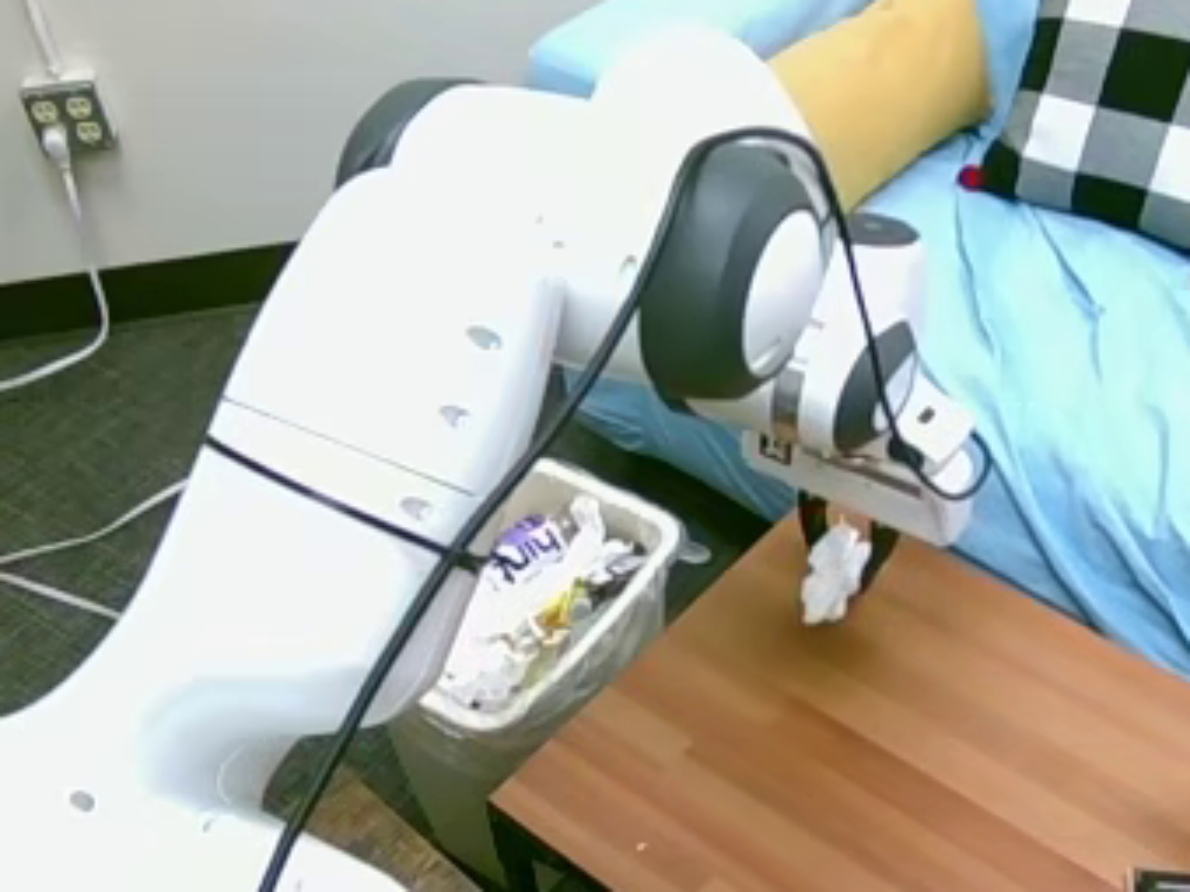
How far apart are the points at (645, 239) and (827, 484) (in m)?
0.611
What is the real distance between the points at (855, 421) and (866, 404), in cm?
1.4
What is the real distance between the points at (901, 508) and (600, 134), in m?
0.591
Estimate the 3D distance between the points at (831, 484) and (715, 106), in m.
0.537
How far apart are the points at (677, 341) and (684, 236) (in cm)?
4.0
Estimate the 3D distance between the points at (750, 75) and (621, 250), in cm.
14.1
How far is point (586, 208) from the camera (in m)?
0.531
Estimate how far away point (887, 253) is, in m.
0.935
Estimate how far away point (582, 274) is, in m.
0.535
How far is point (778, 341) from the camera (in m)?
0.542
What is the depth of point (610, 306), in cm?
53.7
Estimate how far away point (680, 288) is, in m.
0.520
